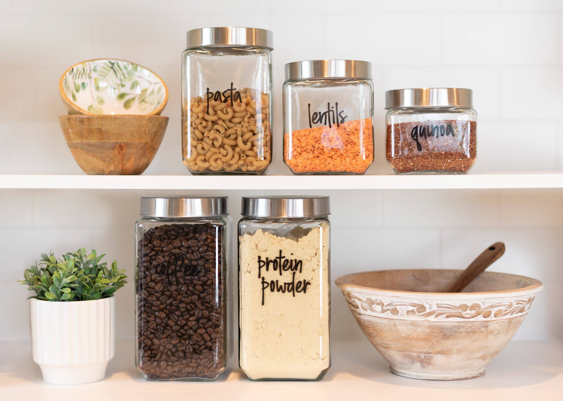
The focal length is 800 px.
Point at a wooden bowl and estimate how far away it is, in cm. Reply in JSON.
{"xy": [437, 318], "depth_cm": 100.7}
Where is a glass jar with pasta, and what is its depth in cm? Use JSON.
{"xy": [227, 101], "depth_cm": 102.7}
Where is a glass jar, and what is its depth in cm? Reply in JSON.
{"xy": [285, 288], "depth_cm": 101.6}
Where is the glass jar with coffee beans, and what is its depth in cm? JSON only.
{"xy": [181, 288], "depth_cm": 102.2}
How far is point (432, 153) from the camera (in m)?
1.040
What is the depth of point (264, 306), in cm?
102.1
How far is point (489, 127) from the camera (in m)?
1.240
